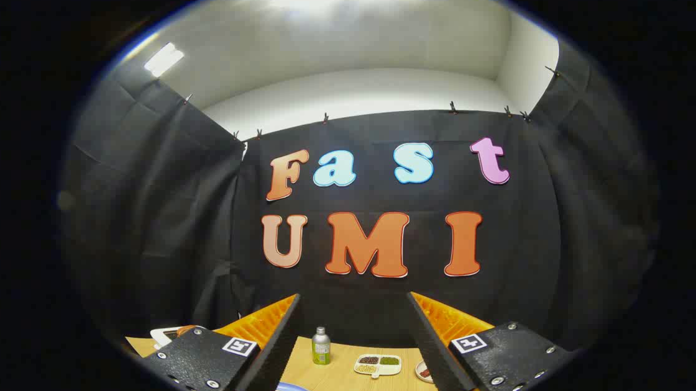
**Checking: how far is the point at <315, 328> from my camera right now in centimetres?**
The camera is 78.4 centimeters from the point at <315, 328>.

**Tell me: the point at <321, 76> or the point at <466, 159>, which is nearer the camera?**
The point at <466, 159> sits closer.

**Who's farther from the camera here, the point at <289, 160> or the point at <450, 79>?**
The point at <450, 79>, by depth.

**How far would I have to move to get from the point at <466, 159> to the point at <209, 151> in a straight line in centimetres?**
Approximately 152.1 centimeters.

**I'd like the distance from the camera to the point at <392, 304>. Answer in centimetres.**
I'd say 72.3 centimeters.

